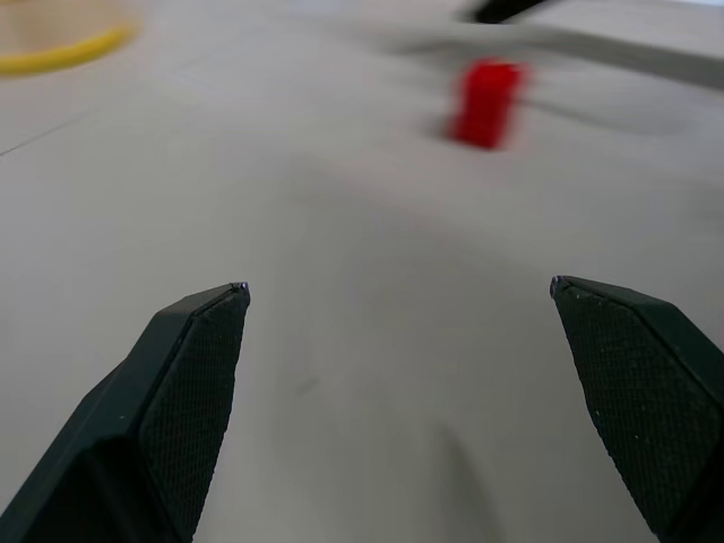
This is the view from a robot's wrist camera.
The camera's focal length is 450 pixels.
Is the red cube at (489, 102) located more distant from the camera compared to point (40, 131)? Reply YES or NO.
NO
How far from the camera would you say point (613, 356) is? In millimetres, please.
Looks like 78 mm.
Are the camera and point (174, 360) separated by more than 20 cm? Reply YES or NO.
NO
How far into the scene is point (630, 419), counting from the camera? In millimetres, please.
Roughly 73 mm from the viewpoint.
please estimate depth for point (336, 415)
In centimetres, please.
The camera is 14.1 cm from point (336, 415).
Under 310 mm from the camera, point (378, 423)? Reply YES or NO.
YES
